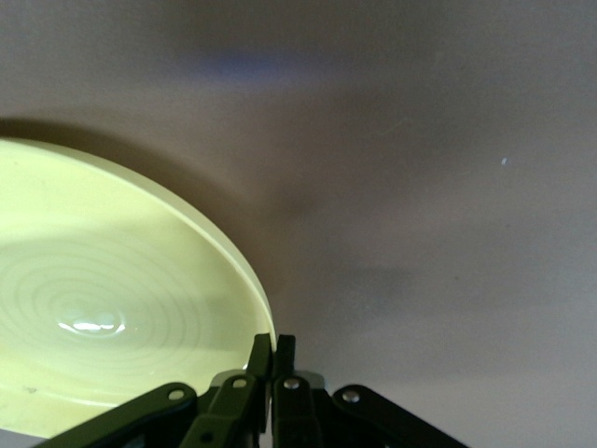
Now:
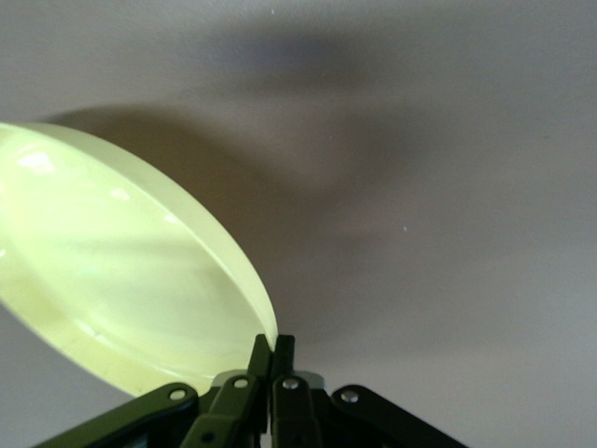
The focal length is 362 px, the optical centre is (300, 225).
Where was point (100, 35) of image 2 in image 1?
out of view
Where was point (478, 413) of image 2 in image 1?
[542, 420]
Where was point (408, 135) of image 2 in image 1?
out of view
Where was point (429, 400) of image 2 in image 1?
[481, 405]
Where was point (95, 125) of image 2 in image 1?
out of view
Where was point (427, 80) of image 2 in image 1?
out of view
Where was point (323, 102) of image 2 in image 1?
out of view
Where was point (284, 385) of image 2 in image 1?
on the gripper
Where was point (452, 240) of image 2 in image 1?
[577, 180]
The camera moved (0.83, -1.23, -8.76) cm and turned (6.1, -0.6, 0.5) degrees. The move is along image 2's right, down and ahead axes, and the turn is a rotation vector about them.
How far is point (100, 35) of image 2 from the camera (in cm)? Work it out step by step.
Same point in image 1: out of view, so can't triangulate
Depth ≈ 15.9 cm
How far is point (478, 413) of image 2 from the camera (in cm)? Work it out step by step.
Same point in image 1: (542, 420)
Lens distortion: small
Corrected for the turn = (542, 420) rotated by (-6.1, 0.6, -0.5) degrees = (566, 472)
Shift in x = 566 - 478 = 88 px
Pixels from centre = 566 - 300 = 266 px
Depth = (focal length × move right - pixels from centre × move ahead) / shift = (362 × 0.83 - 266 × (-8.76)) / 88 = (300.46 - (-2330.16)) / 88 = 2630.62 / 88 = 29.9 cm
